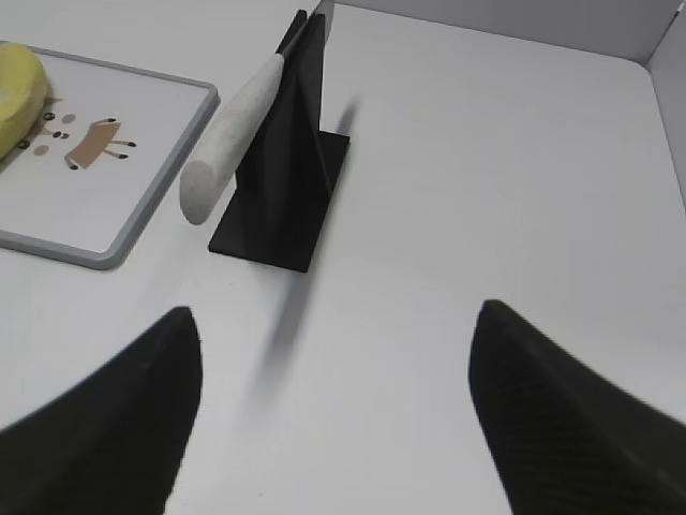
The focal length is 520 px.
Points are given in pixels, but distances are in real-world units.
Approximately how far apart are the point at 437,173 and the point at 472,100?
11.6 centimetres

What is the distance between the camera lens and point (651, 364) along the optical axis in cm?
36.4

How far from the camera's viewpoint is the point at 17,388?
0.322 meters

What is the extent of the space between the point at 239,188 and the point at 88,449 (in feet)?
0.896

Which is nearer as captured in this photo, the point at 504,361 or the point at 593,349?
the point at 504,361

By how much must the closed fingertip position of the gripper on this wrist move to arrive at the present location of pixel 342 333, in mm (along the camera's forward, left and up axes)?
(240, 1, -40)

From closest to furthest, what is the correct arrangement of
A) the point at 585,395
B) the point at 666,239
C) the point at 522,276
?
1. the point at 585,395
2. the point at 522,276
3. the point at 666,239

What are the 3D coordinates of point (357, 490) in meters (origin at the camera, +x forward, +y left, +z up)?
(0.301, -0.007, -0.144)

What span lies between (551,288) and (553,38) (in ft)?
1.147

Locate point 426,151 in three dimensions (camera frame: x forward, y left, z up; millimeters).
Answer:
(482, -74, 79)

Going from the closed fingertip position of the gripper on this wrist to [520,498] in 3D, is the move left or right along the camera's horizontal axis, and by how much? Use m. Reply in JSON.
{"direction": "right", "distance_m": 0.033}

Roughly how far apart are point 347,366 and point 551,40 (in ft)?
1.543

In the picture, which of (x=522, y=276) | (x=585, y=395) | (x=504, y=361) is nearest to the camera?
(x=585, y=395)

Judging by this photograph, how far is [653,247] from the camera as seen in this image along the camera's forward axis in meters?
0.430

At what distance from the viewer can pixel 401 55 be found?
57.3 cm

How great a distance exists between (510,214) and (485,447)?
0.647 feet

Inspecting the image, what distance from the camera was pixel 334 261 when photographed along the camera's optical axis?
1.306 ft

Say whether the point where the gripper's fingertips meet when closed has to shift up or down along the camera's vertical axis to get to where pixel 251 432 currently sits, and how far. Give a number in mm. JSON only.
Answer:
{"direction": "down", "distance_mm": 91}

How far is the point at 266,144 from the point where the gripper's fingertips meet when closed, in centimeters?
21.0

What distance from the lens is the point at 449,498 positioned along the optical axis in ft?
0.992

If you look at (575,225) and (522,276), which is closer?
(522,276)

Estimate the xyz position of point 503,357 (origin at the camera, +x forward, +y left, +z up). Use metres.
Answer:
(0.102, -0.031, -0.023)

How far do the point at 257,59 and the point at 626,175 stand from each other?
0.375m

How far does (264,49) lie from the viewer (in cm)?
55.8

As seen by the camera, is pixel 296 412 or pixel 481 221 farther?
pixel 481 221

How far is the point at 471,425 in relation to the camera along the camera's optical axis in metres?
0.329

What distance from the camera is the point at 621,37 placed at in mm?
589
